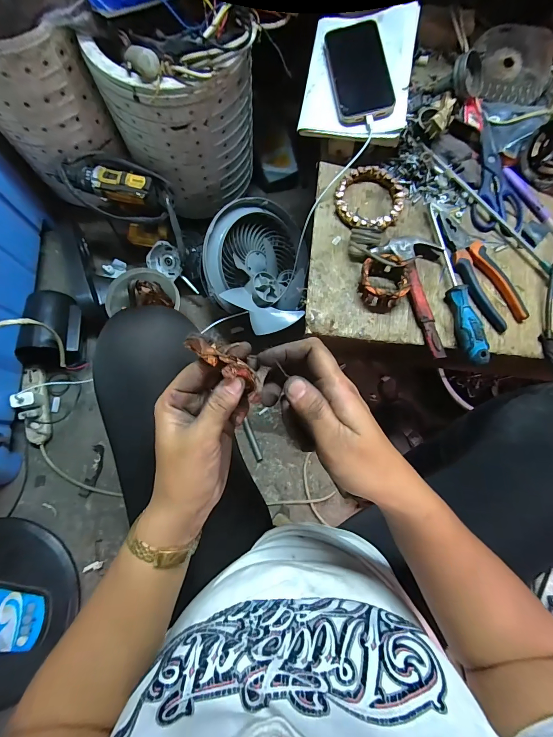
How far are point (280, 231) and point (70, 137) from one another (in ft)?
1.490

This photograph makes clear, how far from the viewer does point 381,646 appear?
212 millimetres

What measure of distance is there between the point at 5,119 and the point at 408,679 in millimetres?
955

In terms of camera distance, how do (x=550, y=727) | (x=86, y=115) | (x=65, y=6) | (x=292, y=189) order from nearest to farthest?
1. (x=550, y=727)
2. (x=65, y=6)
3. (x=86, y=115)
4. (x=292, y=189)

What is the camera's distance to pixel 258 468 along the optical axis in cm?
72.7

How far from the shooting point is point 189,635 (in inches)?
8.96

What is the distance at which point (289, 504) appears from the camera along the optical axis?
721 millimetres

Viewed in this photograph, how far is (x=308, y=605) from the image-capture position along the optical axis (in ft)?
0.843

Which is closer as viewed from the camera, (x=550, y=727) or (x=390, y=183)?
(x=550, y=727)

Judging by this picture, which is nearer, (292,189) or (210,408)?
(210,408)

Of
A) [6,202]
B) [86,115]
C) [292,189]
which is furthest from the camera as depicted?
[292,189]

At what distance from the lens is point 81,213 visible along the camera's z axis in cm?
88.8

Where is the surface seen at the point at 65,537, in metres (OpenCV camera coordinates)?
(-0.447, 0.358, 0.689)

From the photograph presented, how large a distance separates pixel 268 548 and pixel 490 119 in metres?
0.703

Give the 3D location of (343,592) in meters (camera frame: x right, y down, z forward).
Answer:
(0.062, 0.208, 0.303)

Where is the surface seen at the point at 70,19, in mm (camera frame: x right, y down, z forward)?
(-313, -531, 495)

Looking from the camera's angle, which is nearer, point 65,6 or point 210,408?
point 210,408

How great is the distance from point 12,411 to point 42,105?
58.3cm

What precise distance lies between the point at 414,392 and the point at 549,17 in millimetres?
807

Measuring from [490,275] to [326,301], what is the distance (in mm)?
238

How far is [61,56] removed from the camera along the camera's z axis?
1.763 feet

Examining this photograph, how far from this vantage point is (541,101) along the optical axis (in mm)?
520

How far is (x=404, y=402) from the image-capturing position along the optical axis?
733 millimetres
